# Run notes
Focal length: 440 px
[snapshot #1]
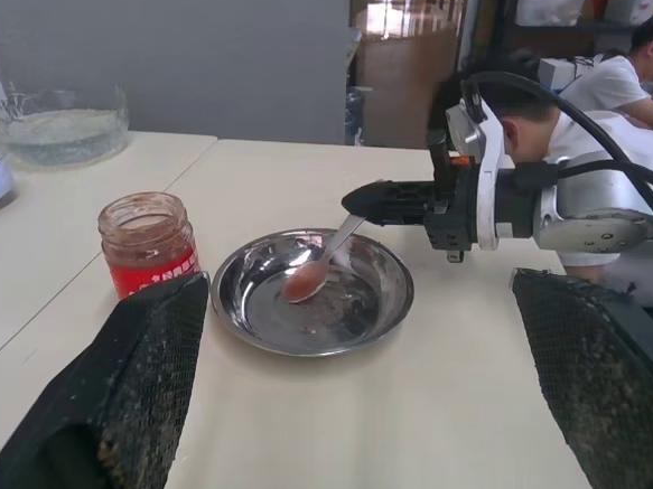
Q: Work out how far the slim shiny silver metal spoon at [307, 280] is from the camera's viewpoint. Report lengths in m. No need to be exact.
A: 0.33 m
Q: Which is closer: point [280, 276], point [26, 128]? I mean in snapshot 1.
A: point [280, 276]
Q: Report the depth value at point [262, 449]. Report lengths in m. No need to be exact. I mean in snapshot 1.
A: 0.23 m
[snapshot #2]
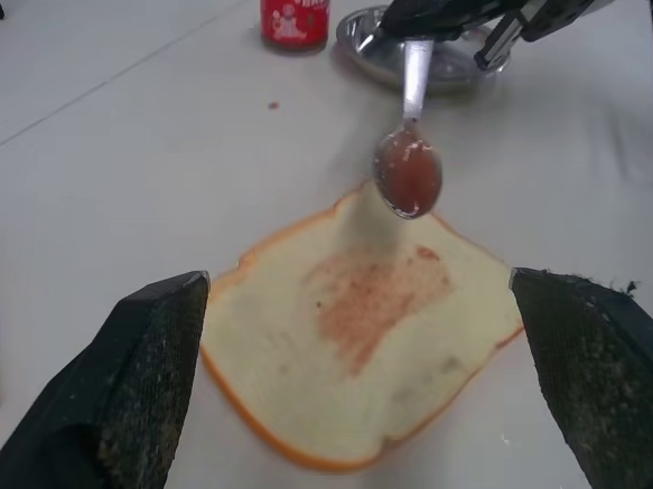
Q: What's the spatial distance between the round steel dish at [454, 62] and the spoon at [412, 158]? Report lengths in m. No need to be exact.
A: 0.24 m
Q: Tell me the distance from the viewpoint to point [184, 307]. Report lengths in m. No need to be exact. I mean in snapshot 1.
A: 0.08 m
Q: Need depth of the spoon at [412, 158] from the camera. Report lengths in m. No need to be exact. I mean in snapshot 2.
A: 0.18 m
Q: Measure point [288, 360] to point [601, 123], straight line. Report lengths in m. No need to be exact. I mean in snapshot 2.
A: 0.31 m
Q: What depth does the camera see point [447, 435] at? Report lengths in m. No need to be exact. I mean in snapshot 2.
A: 0.17 m
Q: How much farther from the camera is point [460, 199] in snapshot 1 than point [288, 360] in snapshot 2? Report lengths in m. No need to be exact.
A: 0.11 m
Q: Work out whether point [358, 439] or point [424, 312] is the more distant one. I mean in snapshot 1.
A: point [424, 312]
